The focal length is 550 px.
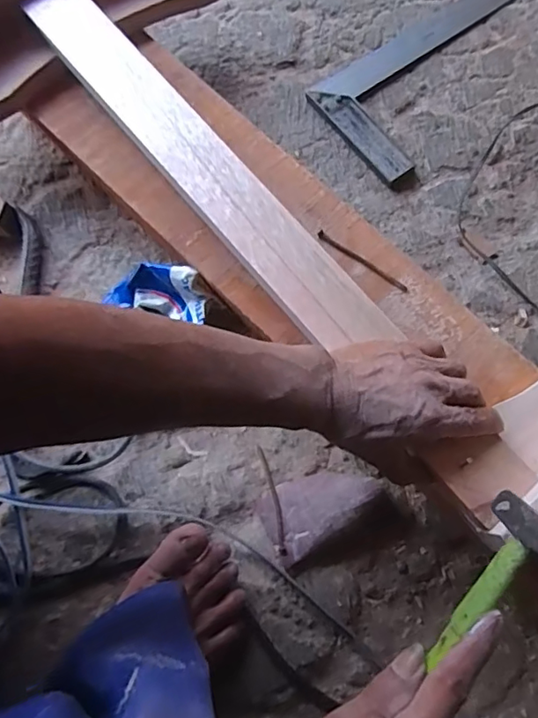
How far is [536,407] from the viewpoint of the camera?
0.443m

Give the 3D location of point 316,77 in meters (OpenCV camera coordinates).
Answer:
(0.062, -0.345, 0.652)

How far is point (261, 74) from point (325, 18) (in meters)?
0.115

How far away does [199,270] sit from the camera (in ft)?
1.753

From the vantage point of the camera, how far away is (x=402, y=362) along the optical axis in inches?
15.80

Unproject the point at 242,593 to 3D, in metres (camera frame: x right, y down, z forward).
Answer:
(-0.018, 0.204, 0.496)

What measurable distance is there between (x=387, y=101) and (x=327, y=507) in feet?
1.551

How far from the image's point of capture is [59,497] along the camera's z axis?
1.807 feet

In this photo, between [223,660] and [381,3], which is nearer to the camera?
[223,660]

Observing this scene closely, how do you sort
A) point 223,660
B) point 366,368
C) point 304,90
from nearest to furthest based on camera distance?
point 366,368, point 223,660, point 304,90

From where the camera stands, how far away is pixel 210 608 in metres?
0.490

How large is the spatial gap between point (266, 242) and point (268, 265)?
2.2 cm

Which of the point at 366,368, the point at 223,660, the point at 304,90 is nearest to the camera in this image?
the point at 366,368

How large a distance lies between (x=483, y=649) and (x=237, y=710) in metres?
0.271

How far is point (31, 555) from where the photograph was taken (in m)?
0.544

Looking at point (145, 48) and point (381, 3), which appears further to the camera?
point (381, 3)

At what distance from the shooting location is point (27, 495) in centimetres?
55.2

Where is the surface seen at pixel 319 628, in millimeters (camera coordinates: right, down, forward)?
(49, 242, 501)

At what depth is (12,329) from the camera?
0.255 meters

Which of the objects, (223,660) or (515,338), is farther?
(515,338)

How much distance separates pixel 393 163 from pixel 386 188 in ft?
0.096

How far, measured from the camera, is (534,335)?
54.6 cm

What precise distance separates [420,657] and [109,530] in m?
0.318
